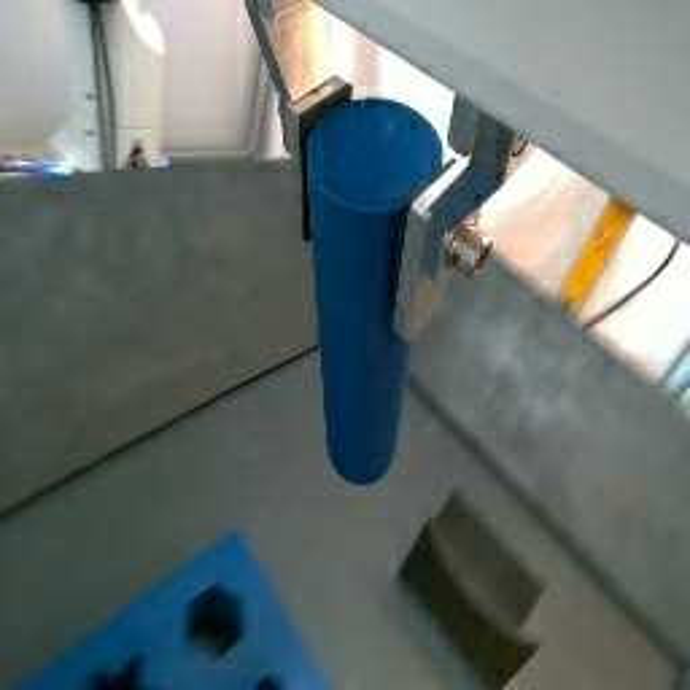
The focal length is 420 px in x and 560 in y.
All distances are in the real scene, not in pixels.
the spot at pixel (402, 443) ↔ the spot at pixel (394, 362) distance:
425mm.
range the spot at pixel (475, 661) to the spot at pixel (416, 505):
142mm.
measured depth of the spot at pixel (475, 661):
398mm.
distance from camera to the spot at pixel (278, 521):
437mm.
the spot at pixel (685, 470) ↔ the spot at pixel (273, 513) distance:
521mm.
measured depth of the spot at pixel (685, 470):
535mm.
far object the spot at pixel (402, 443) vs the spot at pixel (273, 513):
The spot at pixel (402, 443).
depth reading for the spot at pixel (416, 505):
509mm.
